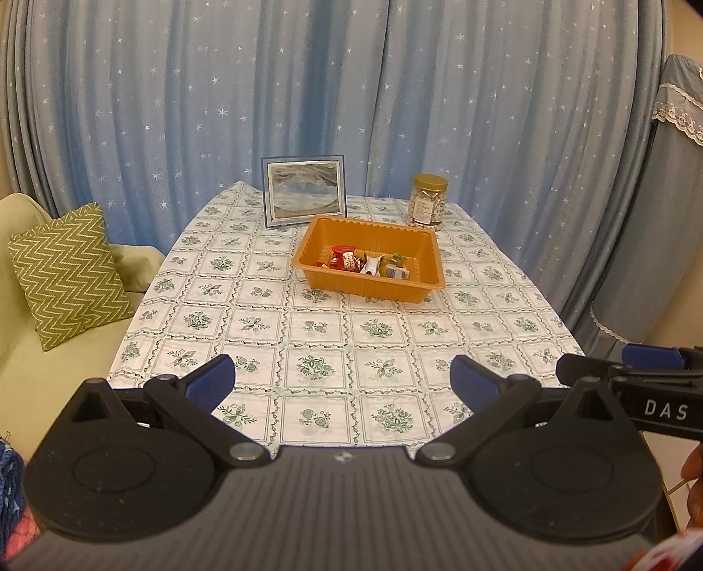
(1) Point (x=564, y=296) — depth (millimeters)?
Solution: Approx. 1373 millimetres
(2) Tell me the distance between the camera and point (x=436, y=128). Use millimeters.
Solution: Approx. 970 millimetres
(3) If you stretched a string from point (x=564, y=296) straight to point (x=345, y=421), how long would it be (millimeters)?
Solution: Approx. 1487 millimetres
(4) Is point (x=345, y=421) nearer the camera than point (x=326, y=104) is? True or false?
Solution: True
(5) Is point (x=577, y=196) located more distant from the camera compared to point (x=390, y=267)? True or false?
Solution: True
